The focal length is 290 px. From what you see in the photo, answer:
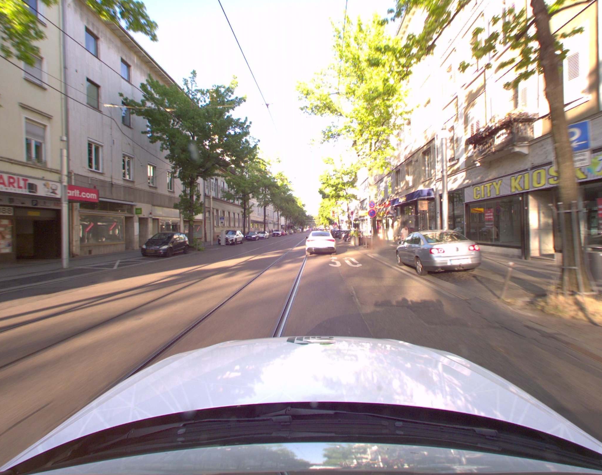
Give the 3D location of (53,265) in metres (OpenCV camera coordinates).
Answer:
(-12.68, 1.40, 15.06)

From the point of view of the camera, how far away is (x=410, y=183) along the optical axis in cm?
2629

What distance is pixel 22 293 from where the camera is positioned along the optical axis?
877 cm

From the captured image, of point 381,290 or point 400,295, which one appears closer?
point 400,295

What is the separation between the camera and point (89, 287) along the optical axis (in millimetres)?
9046

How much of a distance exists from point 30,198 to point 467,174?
71.7ft

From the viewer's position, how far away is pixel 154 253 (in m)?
18.4

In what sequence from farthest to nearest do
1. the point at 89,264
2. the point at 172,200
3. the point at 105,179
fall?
1. the point at 172,200
2. the point at 105,179
3. the point at 89,264

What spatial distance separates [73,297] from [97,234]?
14.0 metres

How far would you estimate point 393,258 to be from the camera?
567 inches

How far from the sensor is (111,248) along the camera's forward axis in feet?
67.8

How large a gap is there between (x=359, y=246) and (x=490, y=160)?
11858 mm

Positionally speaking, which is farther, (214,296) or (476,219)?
(476,219)

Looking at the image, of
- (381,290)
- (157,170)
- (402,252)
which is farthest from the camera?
(157,170)

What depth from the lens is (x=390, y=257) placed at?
49.2 ft

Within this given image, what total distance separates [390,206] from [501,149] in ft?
54.5

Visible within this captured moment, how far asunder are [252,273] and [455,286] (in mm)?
6574

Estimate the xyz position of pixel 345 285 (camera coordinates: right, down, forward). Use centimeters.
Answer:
(123, 127, 782)

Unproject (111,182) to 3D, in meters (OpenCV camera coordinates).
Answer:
(-13.40, -3.89, 20.47)

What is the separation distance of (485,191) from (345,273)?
29.5ft

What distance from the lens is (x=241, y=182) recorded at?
129ft

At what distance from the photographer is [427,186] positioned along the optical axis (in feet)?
70.7
